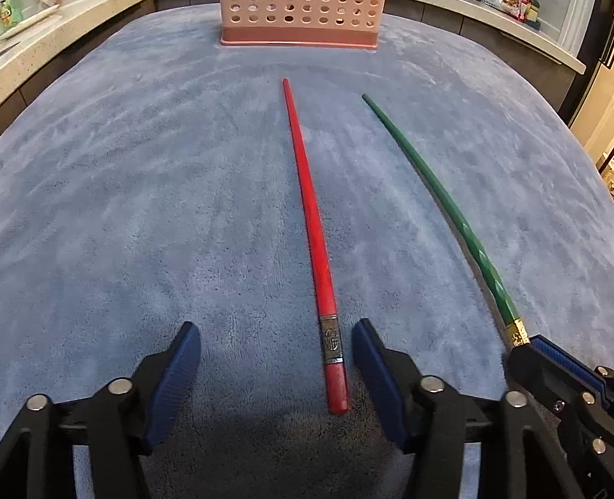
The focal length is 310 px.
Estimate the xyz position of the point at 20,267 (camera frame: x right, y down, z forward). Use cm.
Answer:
(-15.9, 1.1, 11.6)

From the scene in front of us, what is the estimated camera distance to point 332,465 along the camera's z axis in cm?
9.4

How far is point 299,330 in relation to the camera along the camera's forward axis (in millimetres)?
123

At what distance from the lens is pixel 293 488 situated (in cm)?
8.8

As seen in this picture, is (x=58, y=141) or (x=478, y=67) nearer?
(x=58, y=141)

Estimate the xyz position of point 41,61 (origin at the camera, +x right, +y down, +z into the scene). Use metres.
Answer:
(-0.354, -0.261, 0.236)

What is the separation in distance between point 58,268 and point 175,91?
0.560 feet

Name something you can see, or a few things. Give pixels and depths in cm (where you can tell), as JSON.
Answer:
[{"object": "green soap bottle", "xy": [8, 3]}, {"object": "blue-grey mat", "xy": [98, 219], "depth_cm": 13.9}, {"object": "red chopstick", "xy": [313, 239], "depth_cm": 14.3}]

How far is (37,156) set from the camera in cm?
16.3

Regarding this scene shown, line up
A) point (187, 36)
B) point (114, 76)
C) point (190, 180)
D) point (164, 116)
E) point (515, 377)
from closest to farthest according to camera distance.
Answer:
point (515, 377)
point (190, 180)
point (164, 116)
point (114, 76)
point (187, 36)

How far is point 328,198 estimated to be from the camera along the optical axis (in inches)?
6.38

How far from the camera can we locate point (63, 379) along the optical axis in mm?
94

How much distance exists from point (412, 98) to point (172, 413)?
28.0cm

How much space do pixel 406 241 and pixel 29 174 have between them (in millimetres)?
260

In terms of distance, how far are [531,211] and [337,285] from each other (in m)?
0.166

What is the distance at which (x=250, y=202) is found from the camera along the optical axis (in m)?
0.155

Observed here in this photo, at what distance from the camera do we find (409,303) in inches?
5.30

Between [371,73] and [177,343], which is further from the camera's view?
[371,73]
